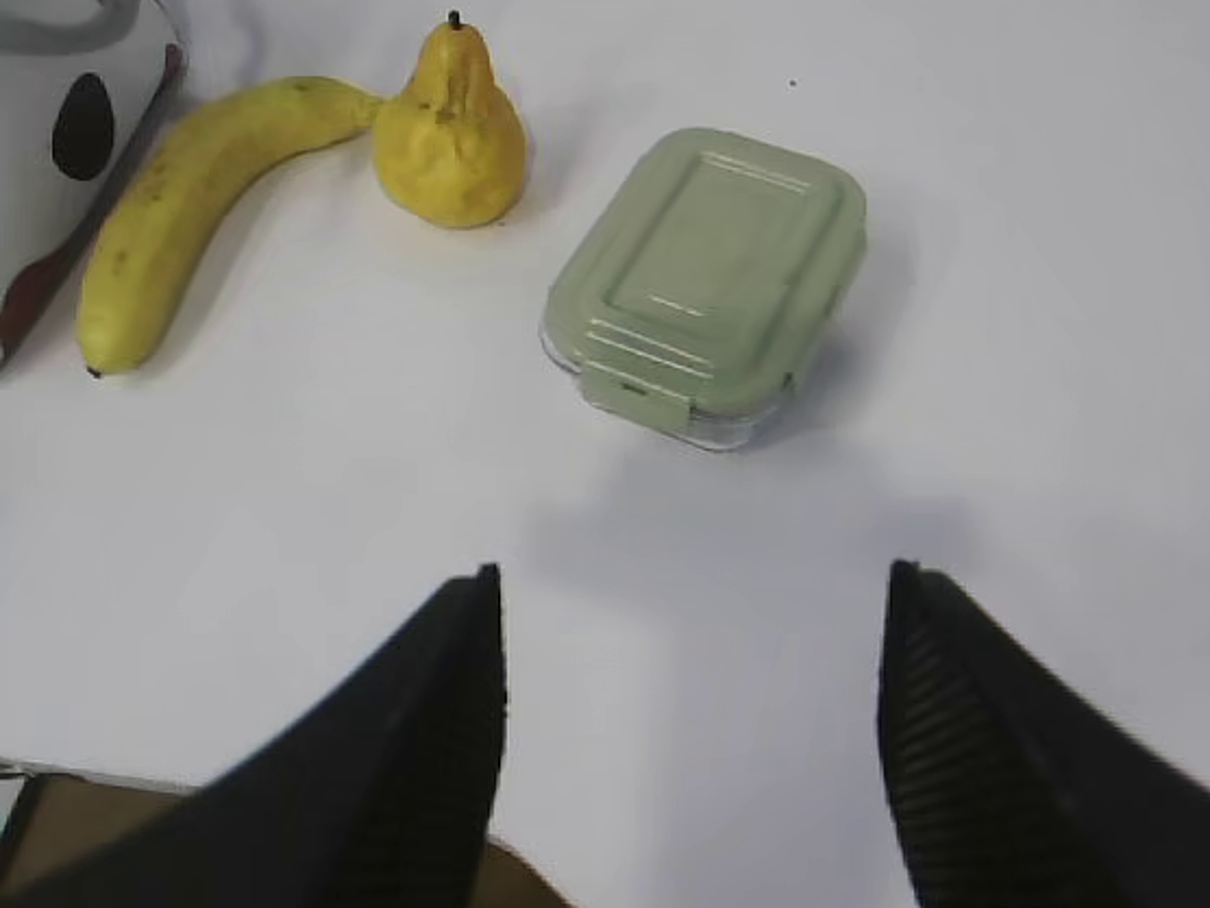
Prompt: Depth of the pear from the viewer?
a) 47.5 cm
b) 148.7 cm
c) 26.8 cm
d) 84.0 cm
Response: a

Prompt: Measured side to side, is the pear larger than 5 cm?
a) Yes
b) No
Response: a

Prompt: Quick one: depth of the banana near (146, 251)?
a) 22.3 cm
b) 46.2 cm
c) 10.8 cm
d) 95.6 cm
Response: b

